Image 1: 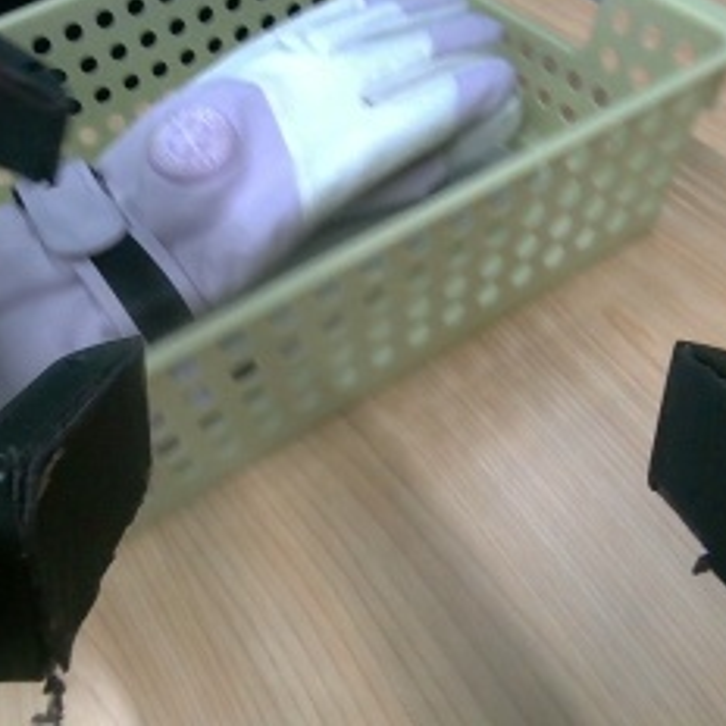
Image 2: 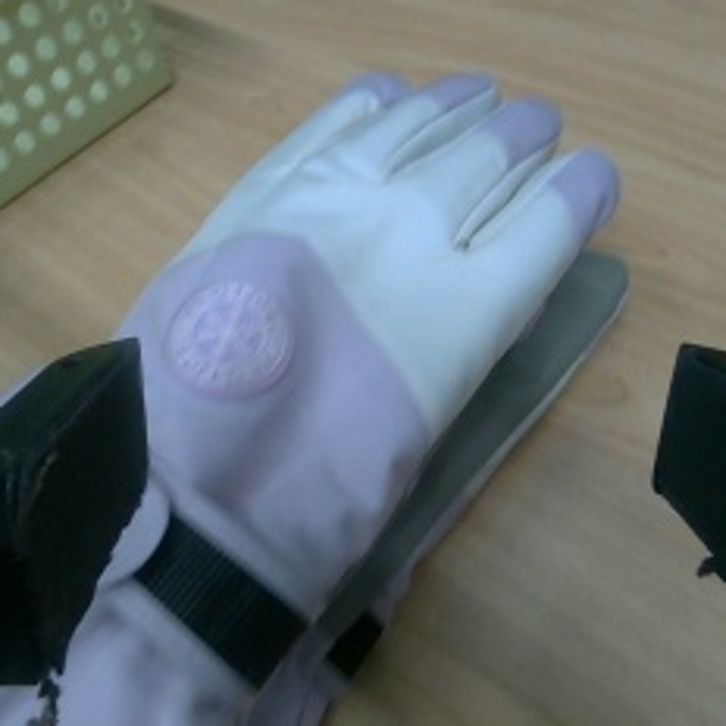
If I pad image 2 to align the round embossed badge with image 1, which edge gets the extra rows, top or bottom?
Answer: bottom
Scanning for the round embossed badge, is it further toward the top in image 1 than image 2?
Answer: yes
